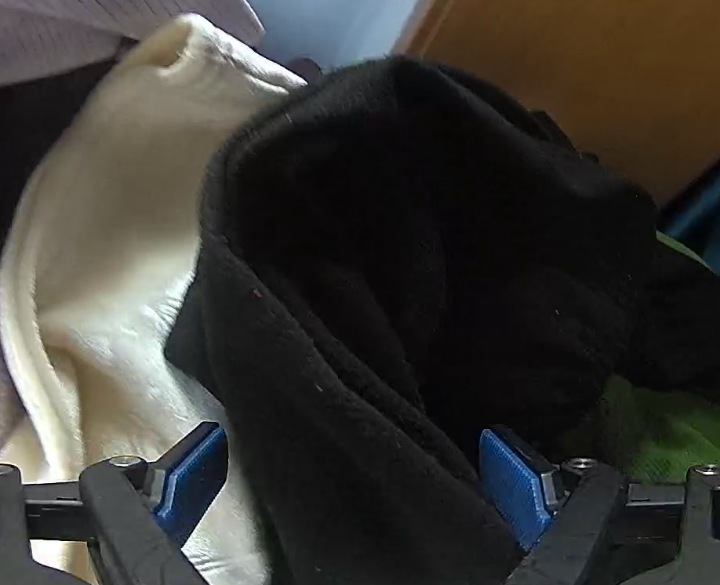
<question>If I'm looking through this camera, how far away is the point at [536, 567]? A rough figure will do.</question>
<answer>about 67 mm</answer>
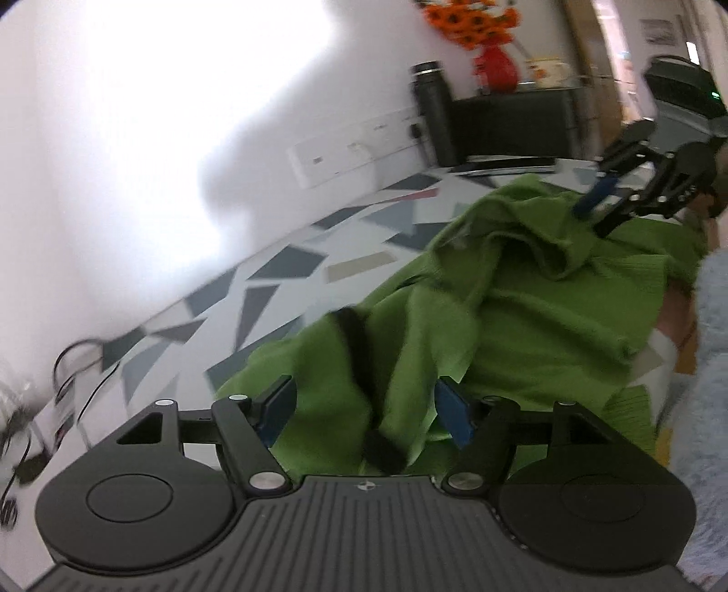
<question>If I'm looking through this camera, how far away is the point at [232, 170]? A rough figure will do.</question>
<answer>about 528 mm</answer>
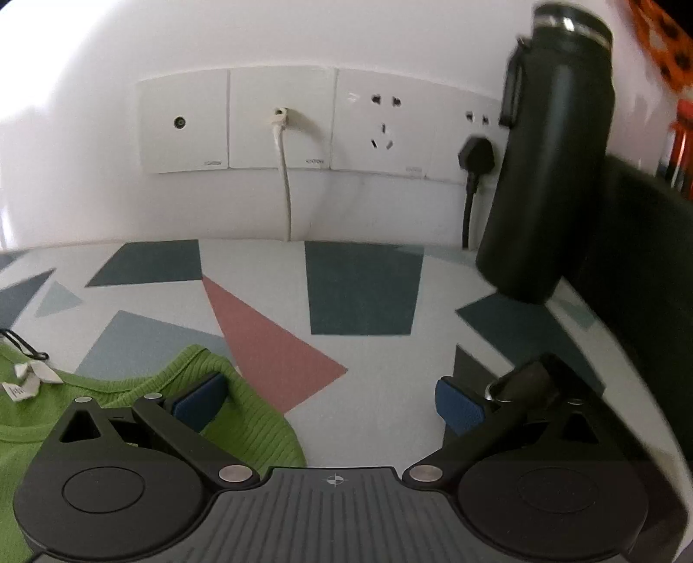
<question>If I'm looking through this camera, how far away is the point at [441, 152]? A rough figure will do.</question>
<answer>about 249 mm</answer>
